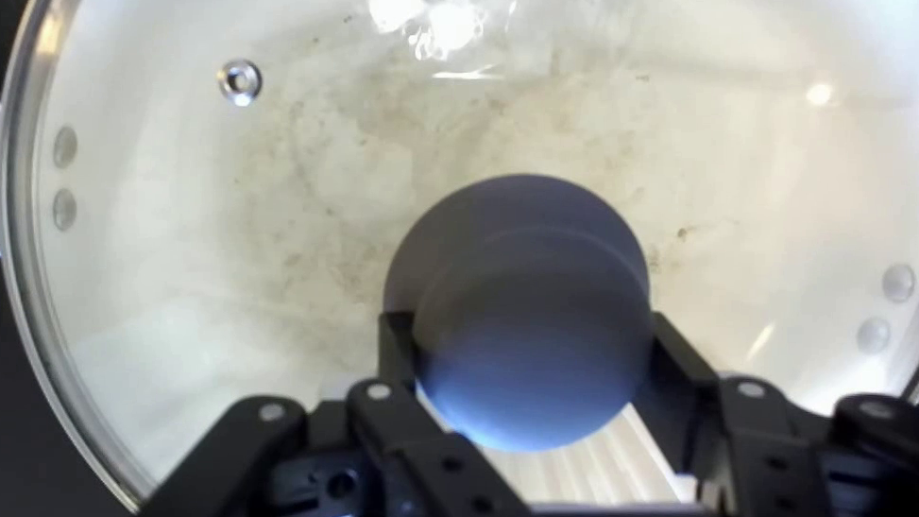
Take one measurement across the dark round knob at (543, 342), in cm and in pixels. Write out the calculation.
True size ≈ 6.2 cm
Endpoints: (466, 187), (589, 435)
Size in the image = √((589 - 466)² + (435 - 187)²) = 277 px
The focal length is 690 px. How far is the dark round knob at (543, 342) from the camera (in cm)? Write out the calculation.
Depth = focal length × true size / size in the image = 690 × 6.2 / 277 = 15.4 cm
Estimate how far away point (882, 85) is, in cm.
20.9
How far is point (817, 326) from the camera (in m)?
0.242
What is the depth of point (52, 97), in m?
0.176
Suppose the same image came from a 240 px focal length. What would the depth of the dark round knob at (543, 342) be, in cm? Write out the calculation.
Depth = focal length × true size / size in the image = 240 × 6.2 / 277 = 5.4 cm
